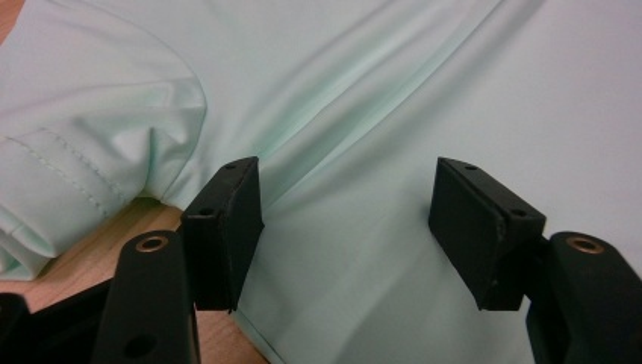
More than 0.2 m between the camera and the sleeve located at (84,143)?
no

More than 0.27 m between the camera and pixel (474,94)?
no

More than 0.2 m between the camera and the cloth located at (344,234)?
no

More than 0.2 m between the camera and pixel (202,58)?
no

